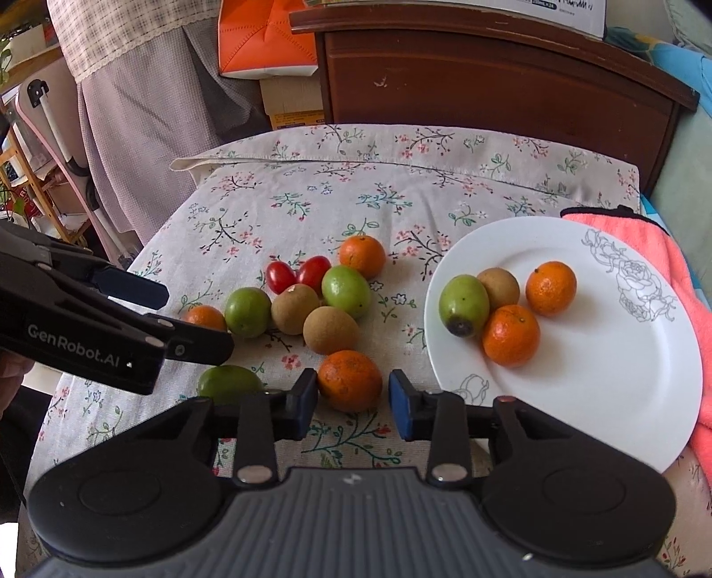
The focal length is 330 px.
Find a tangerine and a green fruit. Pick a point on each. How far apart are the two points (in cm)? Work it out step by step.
Tangerine: pixel (512, 334), depth ≈ 15.1 cm
Green fruit: pixel (463, 306), depth ≈ 15.9 cm
Offset in the image plane ≈ 2.8 cm
Depth offset = 15.9 − 15.1 = 0.8 cm
Straight-line distance = √(offset in the image plane² + depth offset²) = √(2.8² + 0.8²) = 2.9 cm
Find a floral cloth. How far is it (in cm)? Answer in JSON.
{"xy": [285, 195], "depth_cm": 30.3}
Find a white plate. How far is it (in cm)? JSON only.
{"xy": [616, 366], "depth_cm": 15.0}
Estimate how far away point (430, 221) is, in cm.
25.6
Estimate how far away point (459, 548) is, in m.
0.038
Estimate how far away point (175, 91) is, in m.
0.394
